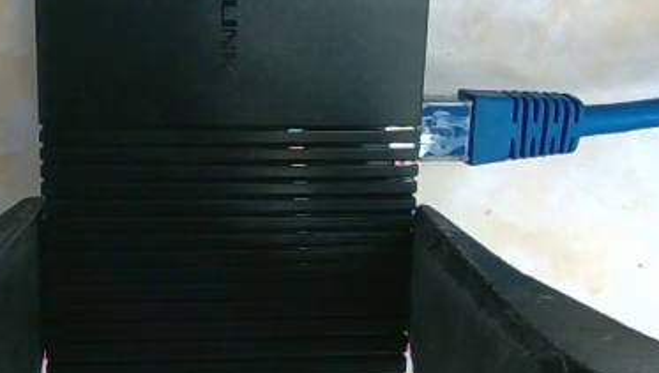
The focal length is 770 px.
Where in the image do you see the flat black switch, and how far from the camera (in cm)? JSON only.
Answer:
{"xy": [232, 41], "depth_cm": 12.6}

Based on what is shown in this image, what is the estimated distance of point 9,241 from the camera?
115 mm

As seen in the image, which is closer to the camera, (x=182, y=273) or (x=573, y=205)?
(x=182, y=273)

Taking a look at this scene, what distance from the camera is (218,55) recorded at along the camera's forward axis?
0.126 meters

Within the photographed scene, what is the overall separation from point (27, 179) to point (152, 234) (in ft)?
0.121

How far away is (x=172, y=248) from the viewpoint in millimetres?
133

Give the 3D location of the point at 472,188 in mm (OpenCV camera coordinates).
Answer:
(31, 0, 175)

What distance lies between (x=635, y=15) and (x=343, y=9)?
0.081 metres

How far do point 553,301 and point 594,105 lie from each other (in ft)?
0.291

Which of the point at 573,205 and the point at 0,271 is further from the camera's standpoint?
the point at 573,205

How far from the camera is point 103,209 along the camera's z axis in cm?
12.9

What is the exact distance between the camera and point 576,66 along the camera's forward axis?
0.175 metres

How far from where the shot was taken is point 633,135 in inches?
7.17

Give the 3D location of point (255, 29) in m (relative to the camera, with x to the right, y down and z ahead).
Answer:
(-0.013, -0.026, 0.126)

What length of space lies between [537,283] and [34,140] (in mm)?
99

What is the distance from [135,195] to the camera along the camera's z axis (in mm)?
129

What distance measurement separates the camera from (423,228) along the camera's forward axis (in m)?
0.135

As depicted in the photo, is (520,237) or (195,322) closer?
(195,322)

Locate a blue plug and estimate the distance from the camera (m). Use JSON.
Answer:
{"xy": [504, 128], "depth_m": 0.152}
